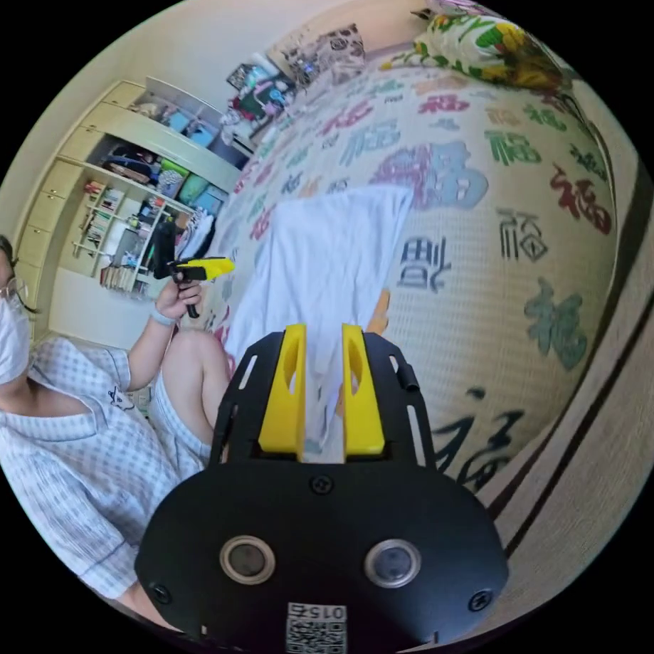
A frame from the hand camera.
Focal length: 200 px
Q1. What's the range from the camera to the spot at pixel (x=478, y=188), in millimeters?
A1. That's 172 millimeters.

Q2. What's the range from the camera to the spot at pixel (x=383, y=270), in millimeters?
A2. That's 233 millimeters.

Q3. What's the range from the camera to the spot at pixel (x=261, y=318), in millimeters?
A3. That's 348 millimeters.

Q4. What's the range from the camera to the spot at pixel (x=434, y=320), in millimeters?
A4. That's 187 millimeters.

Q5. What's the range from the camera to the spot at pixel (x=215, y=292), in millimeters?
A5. That's 572 millimeters.

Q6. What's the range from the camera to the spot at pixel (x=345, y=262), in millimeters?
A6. That's 269 millimeters.

